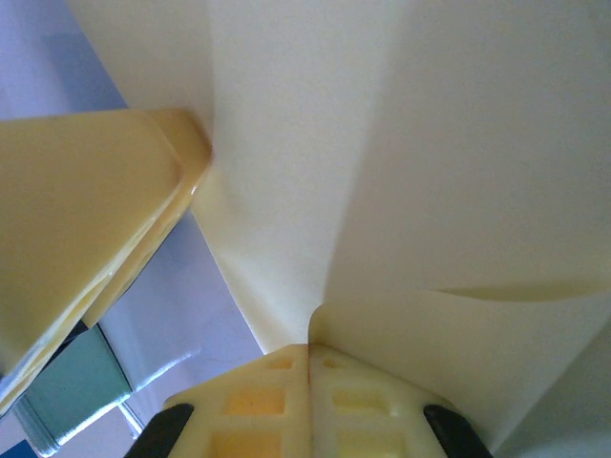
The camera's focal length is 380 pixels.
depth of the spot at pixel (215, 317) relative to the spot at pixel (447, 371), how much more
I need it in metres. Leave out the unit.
0.071
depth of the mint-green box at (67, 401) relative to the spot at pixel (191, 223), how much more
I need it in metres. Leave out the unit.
0.248
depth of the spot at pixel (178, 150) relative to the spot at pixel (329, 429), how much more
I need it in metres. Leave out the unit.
0.022
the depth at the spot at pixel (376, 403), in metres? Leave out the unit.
0.071
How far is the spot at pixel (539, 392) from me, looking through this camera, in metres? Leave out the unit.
0.053
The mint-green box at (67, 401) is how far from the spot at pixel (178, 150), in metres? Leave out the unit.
0.397
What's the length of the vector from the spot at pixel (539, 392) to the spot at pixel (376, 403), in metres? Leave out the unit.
0.029
